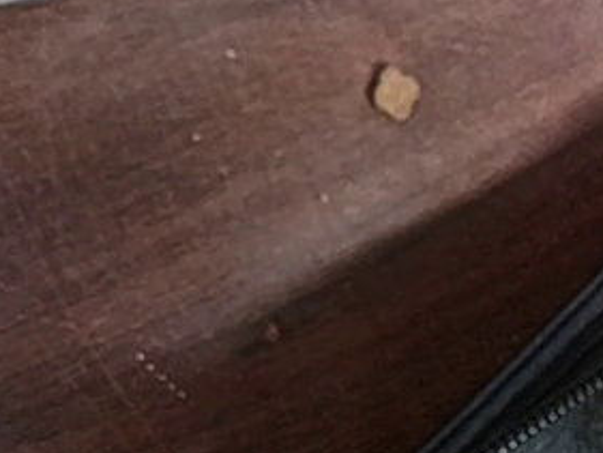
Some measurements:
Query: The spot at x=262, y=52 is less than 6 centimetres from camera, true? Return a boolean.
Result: False
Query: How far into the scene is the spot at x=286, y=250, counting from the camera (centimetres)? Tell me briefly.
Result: Roughly 12 centimetres.
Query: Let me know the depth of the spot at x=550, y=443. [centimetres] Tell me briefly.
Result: Depth: 11 centimetres.
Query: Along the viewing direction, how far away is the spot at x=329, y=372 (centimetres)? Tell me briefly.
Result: Somewhere near 13 centimetres.
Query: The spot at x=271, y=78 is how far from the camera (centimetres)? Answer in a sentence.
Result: That's 12 centimetres.
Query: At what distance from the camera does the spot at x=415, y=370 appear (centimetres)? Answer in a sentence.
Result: The camera is 13 centimetres from the spot at x=415, y=370.
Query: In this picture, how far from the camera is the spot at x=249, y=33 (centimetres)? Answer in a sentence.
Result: That's 12 centimetres.
